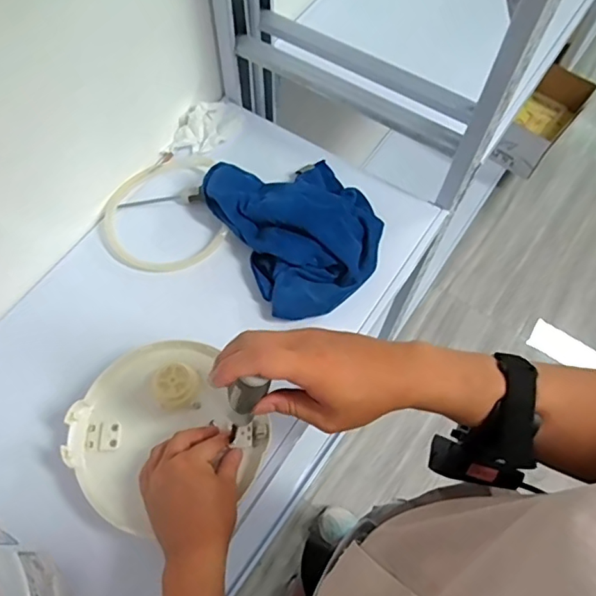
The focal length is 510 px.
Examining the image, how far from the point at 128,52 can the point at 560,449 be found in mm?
699

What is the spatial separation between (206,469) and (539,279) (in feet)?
5.06

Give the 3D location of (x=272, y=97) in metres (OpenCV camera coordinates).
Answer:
(-0.047, -0.361, 0.931)

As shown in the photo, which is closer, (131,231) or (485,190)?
(131,231)

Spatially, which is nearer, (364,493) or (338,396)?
(338,396)

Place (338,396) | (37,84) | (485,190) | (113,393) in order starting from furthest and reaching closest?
1. (485,190)
2. (37,84)
3. (113,393)
4. (338,396)

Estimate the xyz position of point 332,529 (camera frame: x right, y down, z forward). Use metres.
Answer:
(0.091, 0.622, 1.376)

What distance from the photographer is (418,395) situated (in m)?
0.39

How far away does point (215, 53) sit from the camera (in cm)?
77.5

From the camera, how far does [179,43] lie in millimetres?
730

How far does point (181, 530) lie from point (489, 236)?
1.72m

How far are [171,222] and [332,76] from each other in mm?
307

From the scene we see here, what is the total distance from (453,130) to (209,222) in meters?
0.34

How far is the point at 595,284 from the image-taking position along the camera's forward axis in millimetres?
1743

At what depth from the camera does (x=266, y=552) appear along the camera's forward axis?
1.40m

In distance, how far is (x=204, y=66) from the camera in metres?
0.78

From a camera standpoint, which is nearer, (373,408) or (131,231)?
(373,408)

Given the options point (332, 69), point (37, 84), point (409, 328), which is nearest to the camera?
point (37, 84)

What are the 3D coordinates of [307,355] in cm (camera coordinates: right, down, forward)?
(0.7, 4.2, 37.0)

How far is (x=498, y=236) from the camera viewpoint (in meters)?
1.92

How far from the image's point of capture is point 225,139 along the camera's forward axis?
2.589ft

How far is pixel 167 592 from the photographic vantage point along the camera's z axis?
1.389ft

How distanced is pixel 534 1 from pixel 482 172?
54.70 inches
